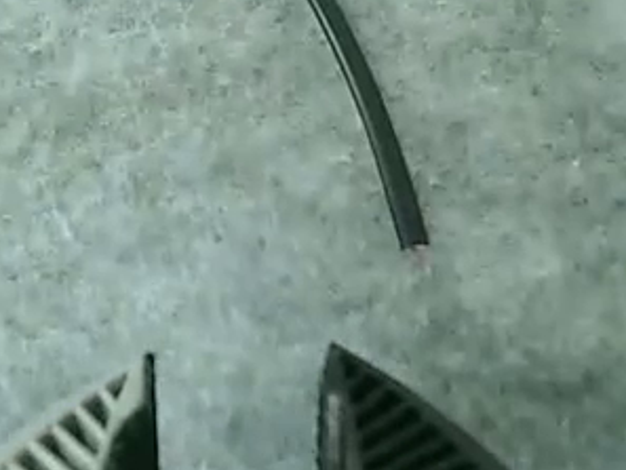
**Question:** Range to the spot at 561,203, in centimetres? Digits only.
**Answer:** 18.5

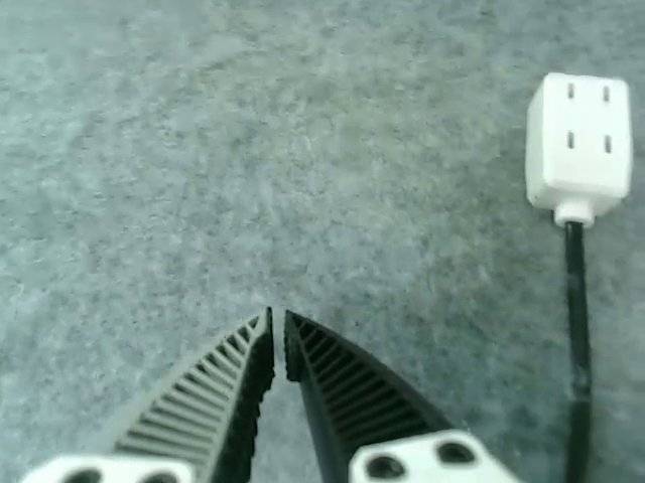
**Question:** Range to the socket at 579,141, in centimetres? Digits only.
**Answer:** 15.7

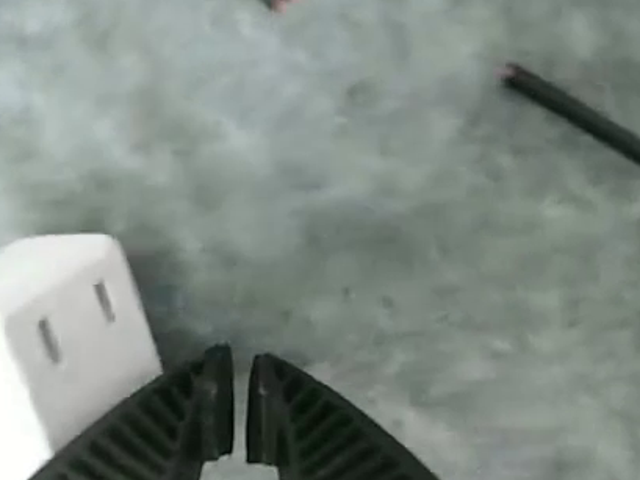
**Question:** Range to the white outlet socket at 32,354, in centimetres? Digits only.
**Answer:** 9.4

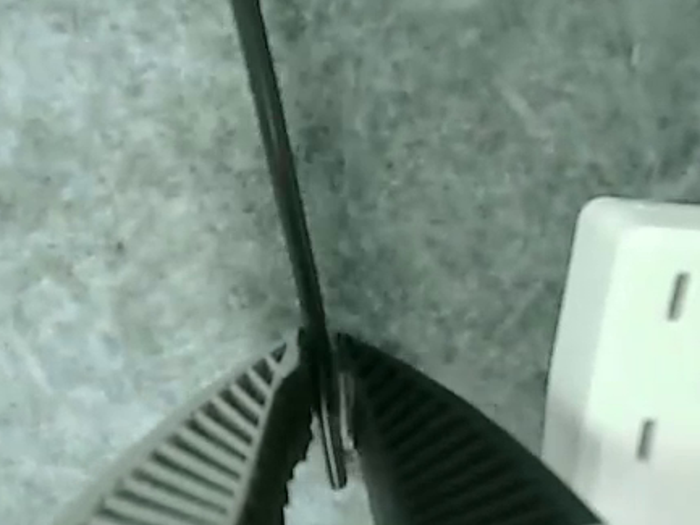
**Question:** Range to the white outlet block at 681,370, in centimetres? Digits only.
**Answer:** 10.1

